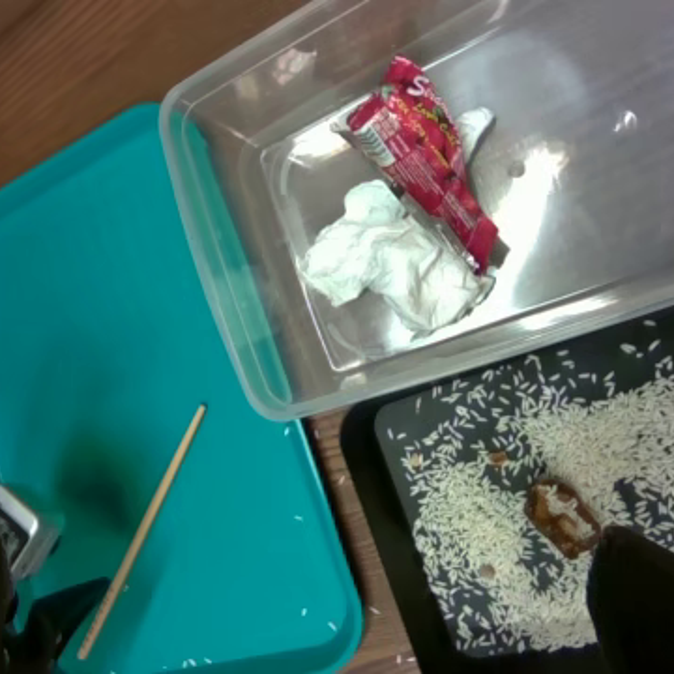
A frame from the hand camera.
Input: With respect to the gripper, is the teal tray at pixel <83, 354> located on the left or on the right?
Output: left
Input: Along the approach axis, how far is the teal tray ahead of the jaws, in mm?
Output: 353
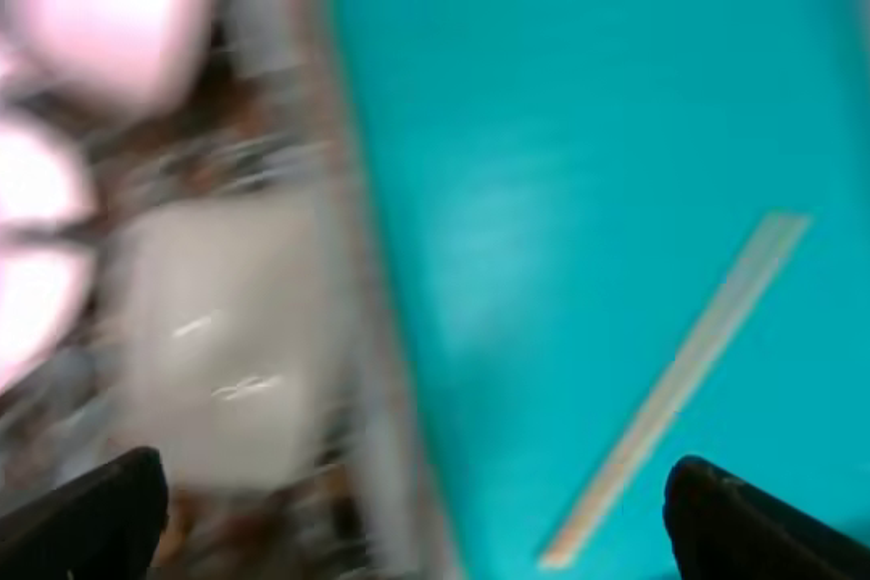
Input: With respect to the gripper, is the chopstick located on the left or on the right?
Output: right
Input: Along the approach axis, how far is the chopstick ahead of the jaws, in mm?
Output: 211
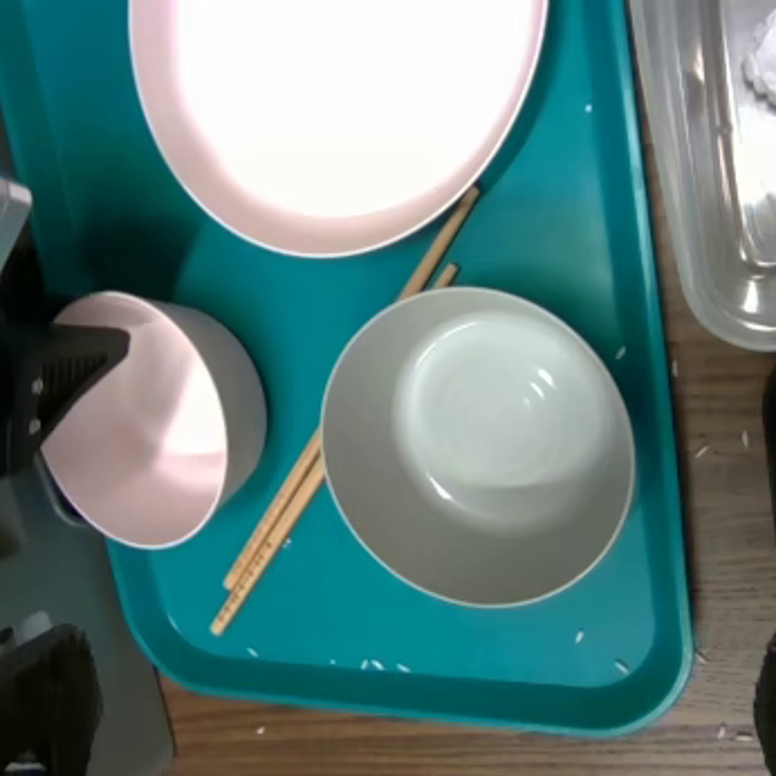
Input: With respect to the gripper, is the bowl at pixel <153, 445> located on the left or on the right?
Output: left
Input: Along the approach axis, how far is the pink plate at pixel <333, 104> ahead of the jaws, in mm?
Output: 256
